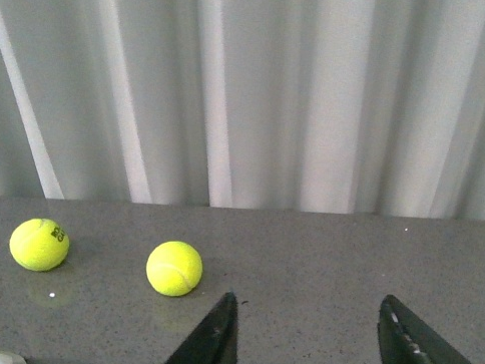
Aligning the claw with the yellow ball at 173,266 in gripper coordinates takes 4.8 inches left and 8.6 inches down.
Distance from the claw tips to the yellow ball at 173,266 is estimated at 15.5 inches.
